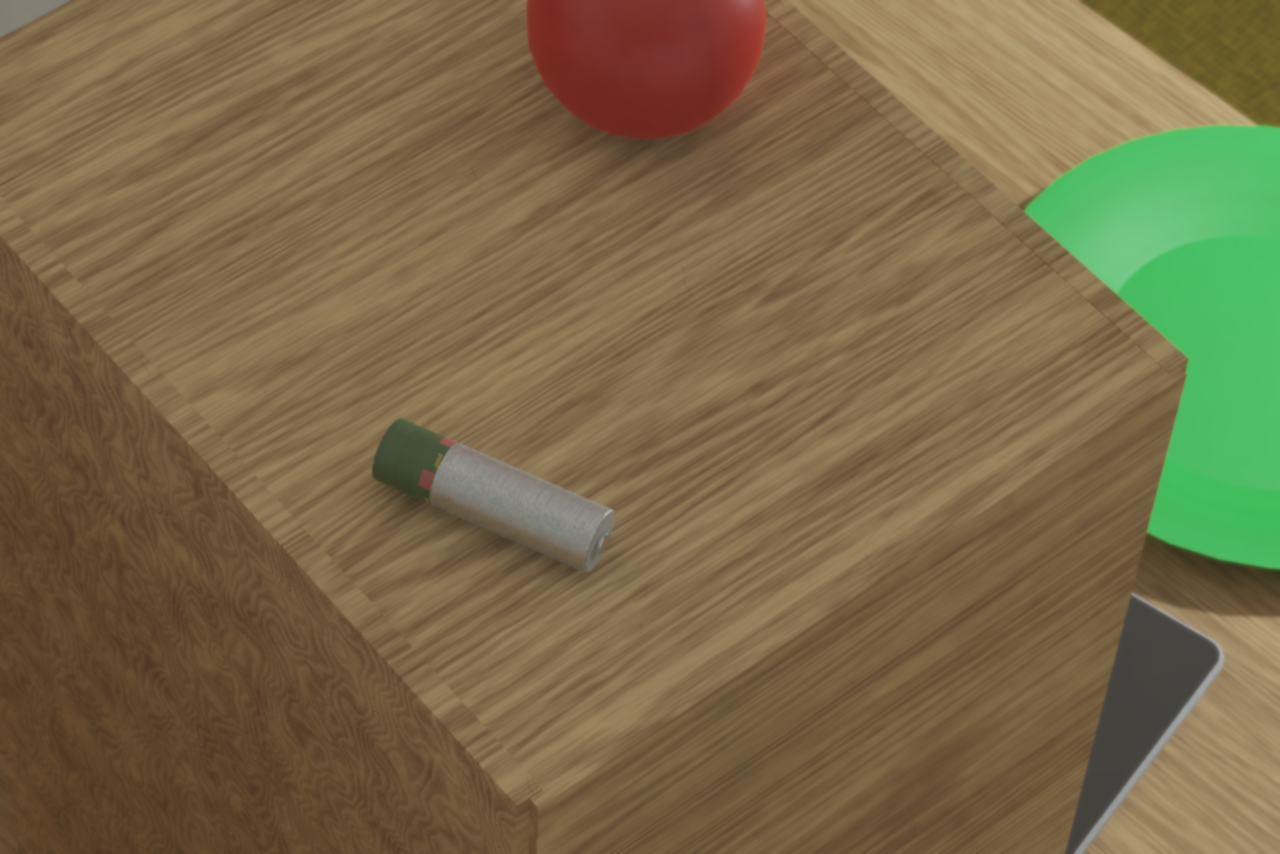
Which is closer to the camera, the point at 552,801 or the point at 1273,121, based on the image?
the point at 552,801

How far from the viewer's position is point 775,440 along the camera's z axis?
1.006 metres

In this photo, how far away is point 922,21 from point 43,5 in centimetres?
58.9

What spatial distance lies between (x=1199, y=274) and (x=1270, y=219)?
0.048 metres

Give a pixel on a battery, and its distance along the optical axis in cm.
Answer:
[493,495], 97.0 cm

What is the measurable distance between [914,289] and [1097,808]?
512mm

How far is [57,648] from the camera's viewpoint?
1.214 meters

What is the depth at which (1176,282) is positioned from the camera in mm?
1679

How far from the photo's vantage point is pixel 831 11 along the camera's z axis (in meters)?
1.781

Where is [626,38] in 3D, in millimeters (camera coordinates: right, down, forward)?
(-4, -109, 1024)

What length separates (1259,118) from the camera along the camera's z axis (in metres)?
2.644

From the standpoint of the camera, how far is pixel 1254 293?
1.677 m

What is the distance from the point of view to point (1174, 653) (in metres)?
1.549

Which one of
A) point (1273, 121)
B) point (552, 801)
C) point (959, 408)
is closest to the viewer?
point (552, 801)

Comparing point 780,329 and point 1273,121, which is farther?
point 1273,121

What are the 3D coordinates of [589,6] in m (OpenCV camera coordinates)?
(-0.014, -0.118, 1.026)

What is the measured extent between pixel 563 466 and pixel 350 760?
105 mm

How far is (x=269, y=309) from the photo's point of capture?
1.027 m
